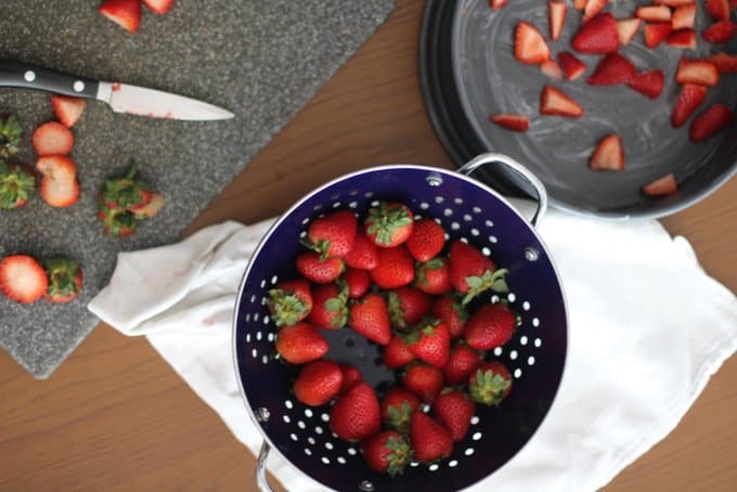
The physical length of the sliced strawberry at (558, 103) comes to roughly 4 centimeters.
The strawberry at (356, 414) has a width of 4 centimeters.
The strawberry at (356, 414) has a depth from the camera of 89 centimeters.
